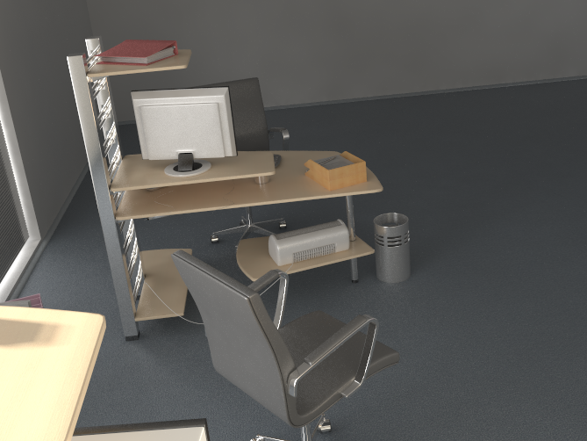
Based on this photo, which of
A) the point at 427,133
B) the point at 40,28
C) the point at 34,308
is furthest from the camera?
the point at 427,133

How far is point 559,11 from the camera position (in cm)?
831

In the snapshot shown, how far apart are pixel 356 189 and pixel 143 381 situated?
1461 millimetres

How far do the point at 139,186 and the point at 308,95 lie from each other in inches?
188

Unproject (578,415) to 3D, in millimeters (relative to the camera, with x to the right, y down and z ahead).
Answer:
(1252, 854, 3363)

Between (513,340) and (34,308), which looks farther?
(513,340)

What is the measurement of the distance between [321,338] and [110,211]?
4.83 ft

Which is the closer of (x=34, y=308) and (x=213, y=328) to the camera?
(x=34, y=308)

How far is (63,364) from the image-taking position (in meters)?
1.40

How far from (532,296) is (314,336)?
1.73m

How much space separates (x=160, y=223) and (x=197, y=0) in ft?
10.5

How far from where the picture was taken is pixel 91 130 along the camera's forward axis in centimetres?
386

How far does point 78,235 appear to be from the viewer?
5.76 metres

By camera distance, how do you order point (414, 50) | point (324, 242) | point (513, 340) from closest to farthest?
1. point (513, 340)
2. point (324, 242)
3. point (414, 50)

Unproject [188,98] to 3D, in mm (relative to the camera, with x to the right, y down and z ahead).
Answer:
(-537, -623, 4015)

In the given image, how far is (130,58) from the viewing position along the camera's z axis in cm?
389

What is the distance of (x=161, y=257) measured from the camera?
4953mm

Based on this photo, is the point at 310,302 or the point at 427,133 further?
the point at 427,133

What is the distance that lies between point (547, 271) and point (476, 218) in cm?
89

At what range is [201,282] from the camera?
2.72 meters

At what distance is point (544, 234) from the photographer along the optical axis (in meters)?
5.04

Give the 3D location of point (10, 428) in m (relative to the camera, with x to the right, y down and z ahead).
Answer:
(-0.44, 0.32, 1.25)

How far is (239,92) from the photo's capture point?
5276mm
